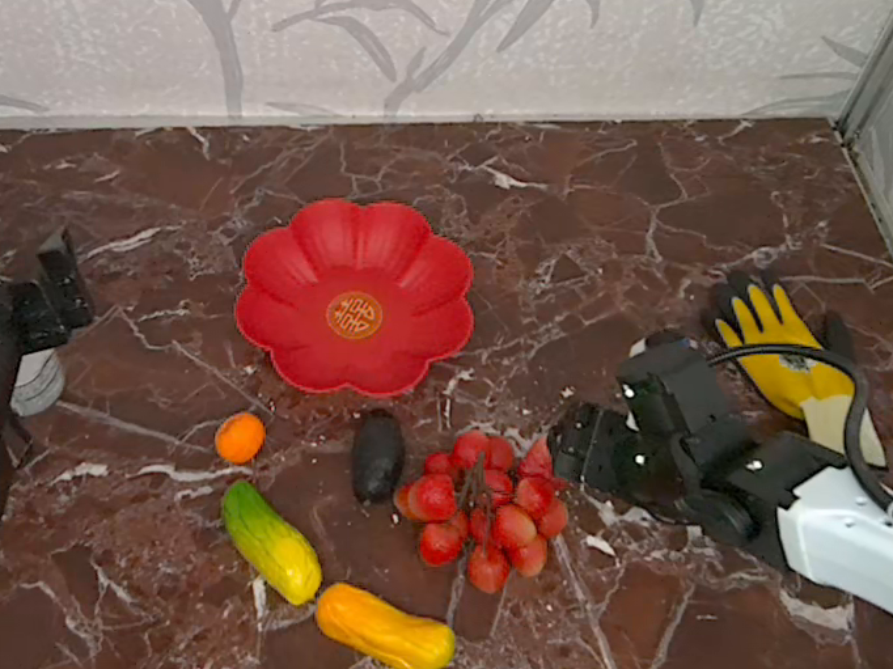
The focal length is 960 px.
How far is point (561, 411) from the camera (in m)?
0.984
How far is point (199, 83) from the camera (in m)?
1.236
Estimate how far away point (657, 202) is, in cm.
116.5
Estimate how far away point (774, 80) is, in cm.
124.3
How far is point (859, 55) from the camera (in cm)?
120.5
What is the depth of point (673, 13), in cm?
116.2
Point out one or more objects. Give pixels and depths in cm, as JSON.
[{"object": "yellow orange fake squash", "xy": [418, 643], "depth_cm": 80.0}, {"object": "dark fake avocado", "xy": [379, 439], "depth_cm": 92.6}]
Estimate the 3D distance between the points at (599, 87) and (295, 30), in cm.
40.0
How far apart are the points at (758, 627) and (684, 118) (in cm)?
64.2
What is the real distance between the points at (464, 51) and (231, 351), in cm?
47.2
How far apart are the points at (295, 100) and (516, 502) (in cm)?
60.5
